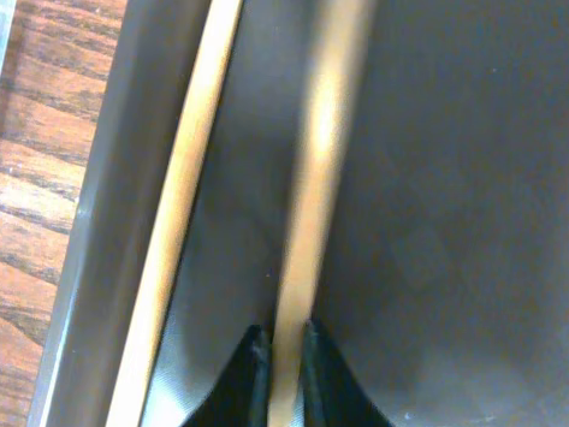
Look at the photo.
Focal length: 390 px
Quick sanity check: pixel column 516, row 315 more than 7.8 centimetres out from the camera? Yes
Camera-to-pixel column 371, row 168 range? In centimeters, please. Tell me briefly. Depth: 10.3 centimetres.
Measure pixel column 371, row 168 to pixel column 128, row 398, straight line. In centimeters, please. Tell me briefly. Just about 9.2 centimetres.
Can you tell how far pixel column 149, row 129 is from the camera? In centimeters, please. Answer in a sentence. That's 10.6 centimetres.
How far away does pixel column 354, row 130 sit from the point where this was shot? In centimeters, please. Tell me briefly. Estimated at 10.3 centimetres.
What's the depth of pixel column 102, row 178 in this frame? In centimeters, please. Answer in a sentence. That's 10.6 centimetres.
